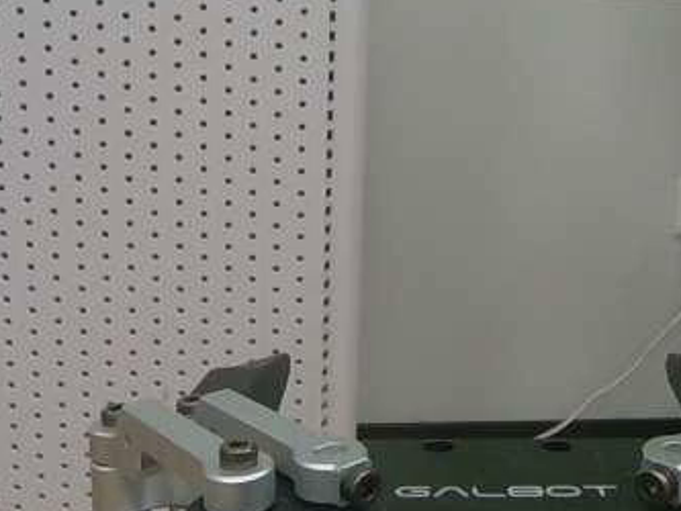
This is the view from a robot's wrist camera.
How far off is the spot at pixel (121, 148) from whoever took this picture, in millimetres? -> 578 mm.
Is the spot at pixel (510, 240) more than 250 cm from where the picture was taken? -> No.
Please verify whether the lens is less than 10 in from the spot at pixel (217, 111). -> No.
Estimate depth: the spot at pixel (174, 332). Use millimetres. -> 613 mm.
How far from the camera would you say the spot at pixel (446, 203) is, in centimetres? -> 113.3 cm.
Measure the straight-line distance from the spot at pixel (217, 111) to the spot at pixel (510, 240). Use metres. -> 0.668 m.
